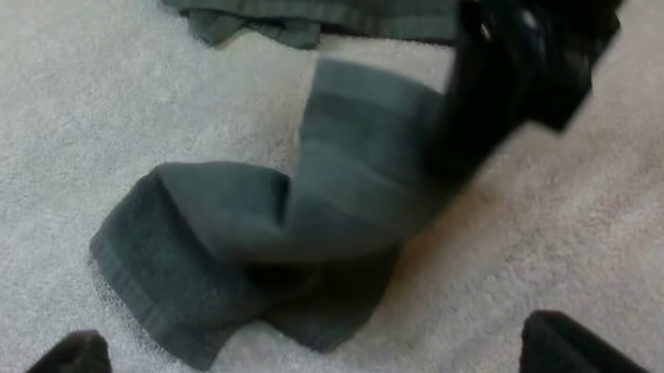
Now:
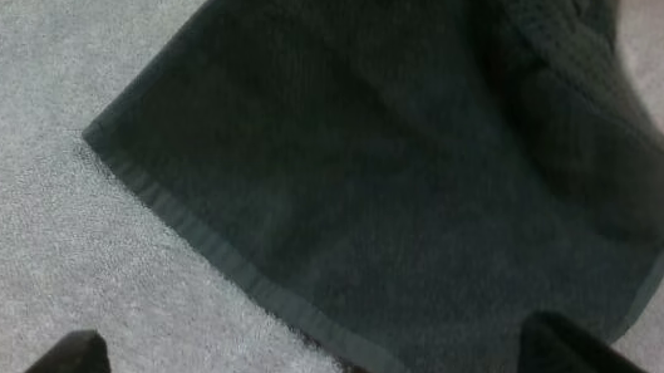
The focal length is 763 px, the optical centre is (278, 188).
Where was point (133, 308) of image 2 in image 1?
out of view
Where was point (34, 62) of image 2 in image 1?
[91, 192]
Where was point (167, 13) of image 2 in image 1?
[205, 143]
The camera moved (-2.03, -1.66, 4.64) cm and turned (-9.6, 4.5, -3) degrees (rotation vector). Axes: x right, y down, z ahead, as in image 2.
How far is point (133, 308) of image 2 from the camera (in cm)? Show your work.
Match in image 1: out of view, so can't triangulate
Estimated depth ~ 39.3 cm
